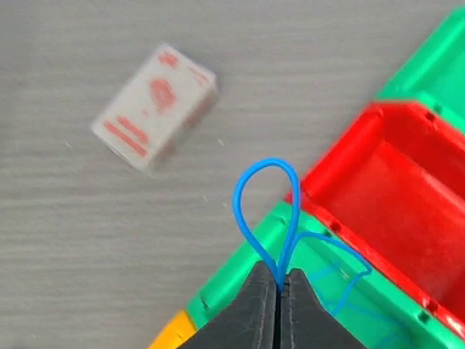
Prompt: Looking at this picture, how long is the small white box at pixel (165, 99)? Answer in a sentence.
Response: The overall length of the small white box at pixel (165, 99) works out to 111mm.

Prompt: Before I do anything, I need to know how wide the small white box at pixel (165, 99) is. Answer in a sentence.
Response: The real width of the small white box at pixel (165, 99) is roughly 74mm.

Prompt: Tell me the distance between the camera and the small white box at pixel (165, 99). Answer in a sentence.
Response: From where the picture was taken, the small white box at pixel (165, 99) is about 445mm away.

